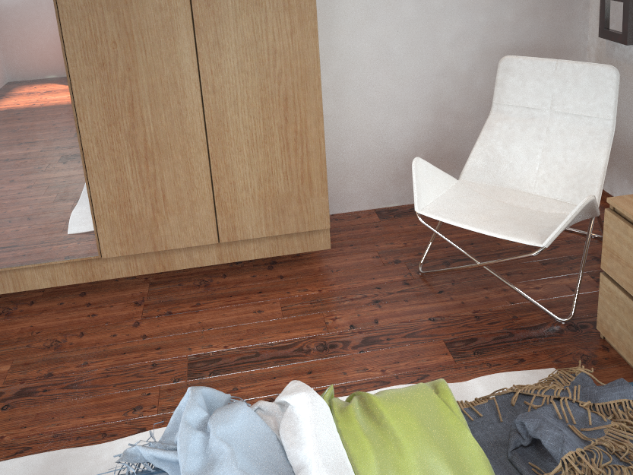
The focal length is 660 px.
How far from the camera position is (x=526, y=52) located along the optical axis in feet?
10.1

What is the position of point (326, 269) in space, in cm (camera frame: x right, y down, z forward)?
(4, 13, 284)

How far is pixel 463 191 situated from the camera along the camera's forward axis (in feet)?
8.95

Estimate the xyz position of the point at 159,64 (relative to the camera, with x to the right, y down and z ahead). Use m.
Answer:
(-0.56, -0.60, 2.28)

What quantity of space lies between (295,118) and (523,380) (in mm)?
1169

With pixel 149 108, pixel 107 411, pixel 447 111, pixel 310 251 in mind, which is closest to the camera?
pixel 107 411

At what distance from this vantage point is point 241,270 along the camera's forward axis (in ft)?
9.47

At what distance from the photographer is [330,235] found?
3.11 m

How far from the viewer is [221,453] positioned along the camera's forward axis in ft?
4.77

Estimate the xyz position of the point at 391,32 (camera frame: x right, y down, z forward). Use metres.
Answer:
(0.35, -0.94, 2.95)

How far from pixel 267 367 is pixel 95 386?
56 centimetres

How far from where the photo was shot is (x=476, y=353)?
90.4 inches

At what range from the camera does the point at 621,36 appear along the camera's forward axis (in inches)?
110

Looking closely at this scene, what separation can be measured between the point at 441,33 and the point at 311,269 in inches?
48.8

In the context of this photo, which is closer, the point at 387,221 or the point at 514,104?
the point at 514,104

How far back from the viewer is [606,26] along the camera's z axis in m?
2.89

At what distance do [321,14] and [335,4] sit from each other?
8 centimetres

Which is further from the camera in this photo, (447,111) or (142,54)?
(447,111)

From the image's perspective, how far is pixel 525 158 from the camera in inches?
107

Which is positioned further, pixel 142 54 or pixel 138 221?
pixel 138 221

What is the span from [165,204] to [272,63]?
67 centimetres

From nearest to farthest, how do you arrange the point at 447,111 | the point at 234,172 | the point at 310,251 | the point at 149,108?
1. the point at 149,108
2. the point at 234,172
3. the point at 310,251
4. the point at 447,111

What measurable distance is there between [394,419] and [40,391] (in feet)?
4.36
